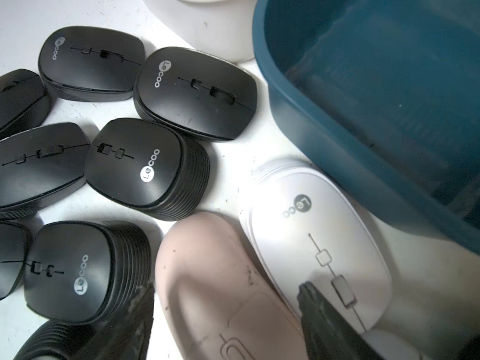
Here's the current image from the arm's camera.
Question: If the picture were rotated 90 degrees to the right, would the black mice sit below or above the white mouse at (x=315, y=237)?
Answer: above

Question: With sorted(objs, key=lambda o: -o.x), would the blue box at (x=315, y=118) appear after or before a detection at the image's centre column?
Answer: before

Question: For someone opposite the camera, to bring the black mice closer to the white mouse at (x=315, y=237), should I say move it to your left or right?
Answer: left

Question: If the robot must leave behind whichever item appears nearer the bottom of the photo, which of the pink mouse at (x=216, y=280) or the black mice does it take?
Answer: the black mice

